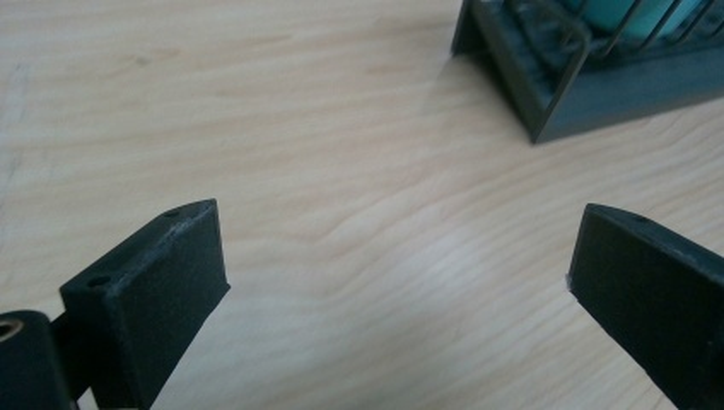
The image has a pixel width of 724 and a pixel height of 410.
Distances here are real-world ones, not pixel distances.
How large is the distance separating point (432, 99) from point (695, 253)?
17.6 centimetres

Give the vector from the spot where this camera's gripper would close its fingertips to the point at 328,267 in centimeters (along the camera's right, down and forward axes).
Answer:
(-2.3, 1.8, 3.7)

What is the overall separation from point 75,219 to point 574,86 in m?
0.255

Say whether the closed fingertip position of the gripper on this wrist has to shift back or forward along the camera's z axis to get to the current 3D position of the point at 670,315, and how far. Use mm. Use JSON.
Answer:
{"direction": "back", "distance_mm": 50}

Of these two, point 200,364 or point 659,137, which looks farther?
point 659,137

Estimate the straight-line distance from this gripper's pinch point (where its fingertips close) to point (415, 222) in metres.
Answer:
0.055

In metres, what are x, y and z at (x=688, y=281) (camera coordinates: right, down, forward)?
(0.053, 0.012, 0.060)

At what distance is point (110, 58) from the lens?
0.726 ft

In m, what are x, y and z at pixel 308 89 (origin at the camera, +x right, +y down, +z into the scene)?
(-0.032, -0.068, 0.219)

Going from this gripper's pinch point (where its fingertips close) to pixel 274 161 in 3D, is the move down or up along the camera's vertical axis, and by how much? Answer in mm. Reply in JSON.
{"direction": "up", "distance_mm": 29}

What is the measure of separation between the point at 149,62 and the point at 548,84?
0.232 m

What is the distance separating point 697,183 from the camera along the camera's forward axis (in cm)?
19.5

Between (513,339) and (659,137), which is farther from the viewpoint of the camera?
(659,137)

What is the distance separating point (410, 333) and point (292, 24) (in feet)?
0.744

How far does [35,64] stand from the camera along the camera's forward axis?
213 mm

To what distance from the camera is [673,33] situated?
0.741ft

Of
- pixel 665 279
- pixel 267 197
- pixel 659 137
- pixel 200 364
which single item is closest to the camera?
pixel 665 279

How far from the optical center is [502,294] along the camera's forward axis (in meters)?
0.149

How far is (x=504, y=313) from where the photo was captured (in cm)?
14.4

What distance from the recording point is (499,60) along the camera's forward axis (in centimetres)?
21.5

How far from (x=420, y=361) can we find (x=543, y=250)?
7.6 centimetres

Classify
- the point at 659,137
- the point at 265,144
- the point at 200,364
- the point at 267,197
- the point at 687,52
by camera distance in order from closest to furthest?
the point at 200,364
the point at 267,197
the point at 265,144
the point at 659,137
the point at 687,52

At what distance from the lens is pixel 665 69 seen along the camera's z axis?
0.741ft

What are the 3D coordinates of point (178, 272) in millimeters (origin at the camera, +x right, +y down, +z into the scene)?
(-35, 13, 70)

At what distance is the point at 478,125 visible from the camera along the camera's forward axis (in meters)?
0.210

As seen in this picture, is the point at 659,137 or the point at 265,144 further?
the point at 659,137

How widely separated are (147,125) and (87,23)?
119 mm
